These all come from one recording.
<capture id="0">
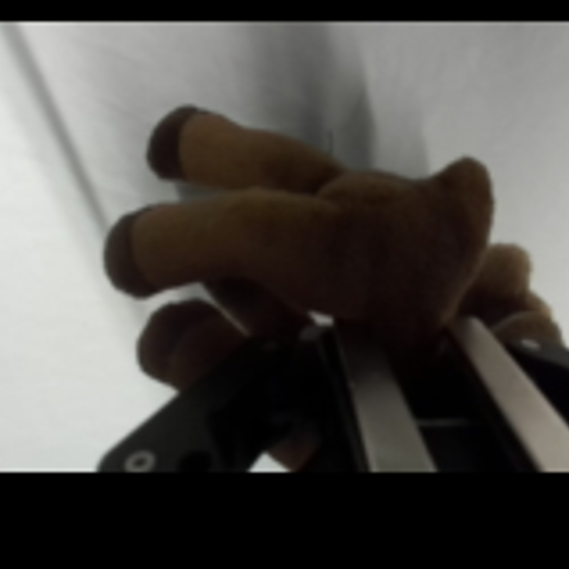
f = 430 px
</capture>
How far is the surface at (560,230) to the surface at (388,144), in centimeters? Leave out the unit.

10.8

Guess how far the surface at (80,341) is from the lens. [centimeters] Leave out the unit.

25.8

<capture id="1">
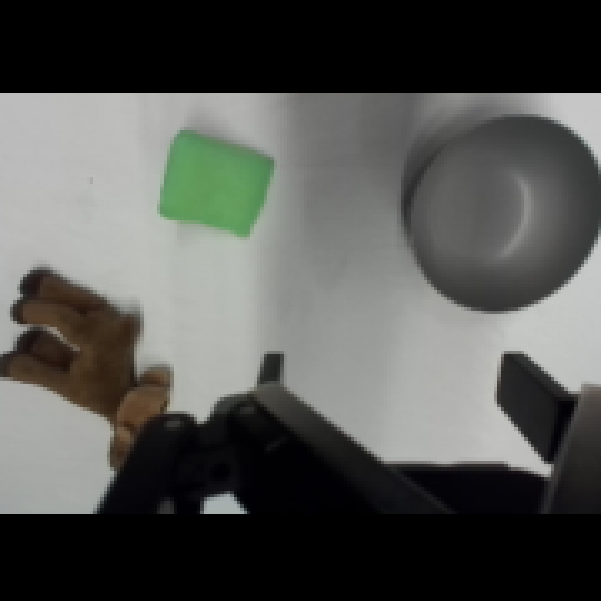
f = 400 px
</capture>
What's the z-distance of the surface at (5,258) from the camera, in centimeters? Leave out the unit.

43.7

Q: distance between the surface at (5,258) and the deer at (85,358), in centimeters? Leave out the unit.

14.1

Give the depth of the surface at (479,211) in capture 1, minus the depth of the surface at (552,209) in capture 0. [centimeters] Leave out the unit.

18.8

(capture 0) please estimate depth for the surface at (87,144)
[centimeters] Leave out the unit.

21.0

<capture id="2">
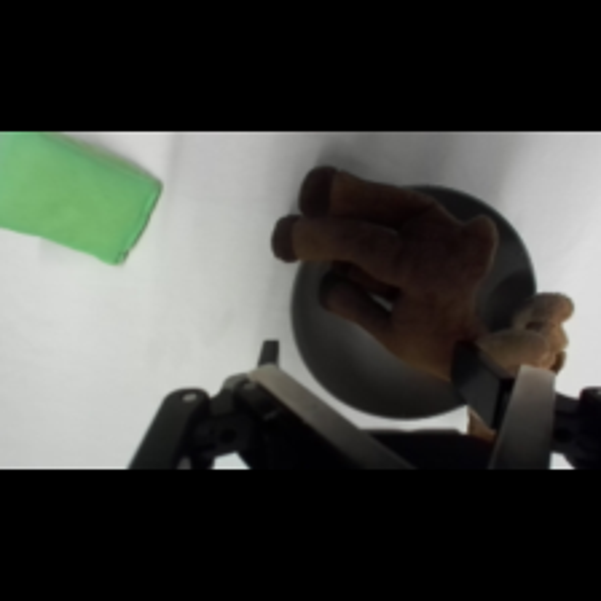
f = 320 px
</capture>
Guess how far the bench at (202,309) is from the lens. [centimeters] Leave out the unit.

29.5

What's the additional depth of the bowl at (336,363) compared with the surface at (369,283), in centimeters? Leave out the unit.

5.1

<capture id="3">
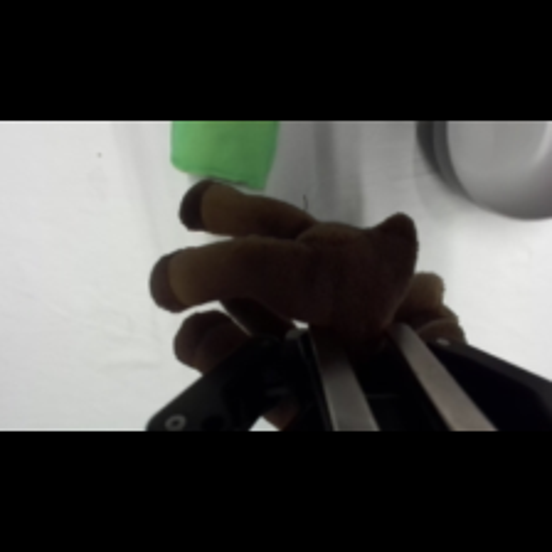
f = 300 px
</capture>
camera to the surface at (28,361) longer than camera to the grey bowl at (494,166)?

Yep

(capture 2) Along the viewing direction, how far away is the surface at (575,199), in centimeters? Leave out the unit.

27.0

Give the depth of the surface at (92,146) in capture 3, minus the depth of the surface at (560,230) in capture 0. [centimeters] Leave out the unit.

5.8

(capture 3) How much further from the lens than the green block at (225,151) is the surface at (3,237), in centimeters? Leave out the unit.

5.1

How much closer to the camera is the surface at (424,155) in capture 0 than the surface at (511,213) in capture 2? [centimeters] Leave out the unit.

5.8

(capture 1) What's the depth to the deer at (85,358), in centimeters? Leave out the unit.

41.6

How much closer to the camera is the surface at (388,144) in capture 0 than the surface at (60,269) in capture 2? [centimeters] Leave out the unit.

7.5

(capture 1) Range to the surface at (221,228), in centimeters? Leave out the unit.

39.9

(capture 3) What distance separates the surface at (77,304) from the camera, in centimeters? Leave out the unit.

33.5

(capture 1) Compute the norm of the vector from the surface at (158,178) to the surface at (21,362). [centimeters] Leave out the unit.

23.8

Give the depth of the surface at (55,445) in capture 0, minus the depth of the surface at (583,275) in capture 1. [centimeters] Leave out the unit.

-14.5

